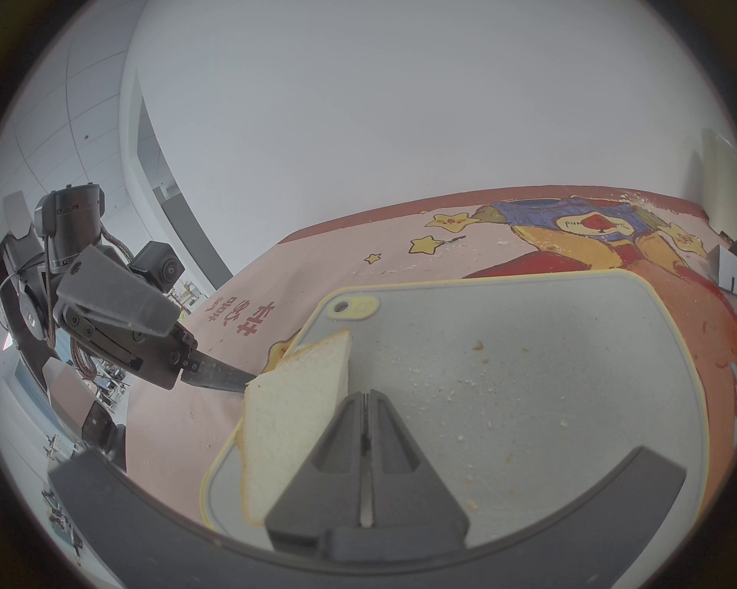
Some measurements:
Less than 17 cm between the lens and the board located at x=523, y=344?
[A] No
[B] Yes
[B]
From where the camera is, is point x=493, y=446 the more distant one compared to point x=282, y=203?
[A] Yes
[B] No
[B]
Which has the lower depth value, point x=357, y=260 or point x=457, y=190?
[A] point x=357, y=260
[B] point x=457, y=190
[A]
How far does point x=210, y=259 lie from the point of view of this shot?
[A] 118.6 cm
[B] 183.9 cm
[C] 442.2 cm
[D] 285.2 cm
[B]
Tell me the distance from the viewpoint to point x=248, y=278.
[A] 25.2 cm
[B] 56.1 cm
[C] 37.6 cm
[D] 16.9 cm
[C]
Report the depth value at point x=393, y=122.
[A] 52.7 cm
[B] 29.5 cm
[B]
How far does point x=357, y=260 sit from the board located at x=523, y=344?
[A] 19.3 cm
[B] 10.4 cm
[C] 36.1 cm
[D] 67.2 cm
[A]
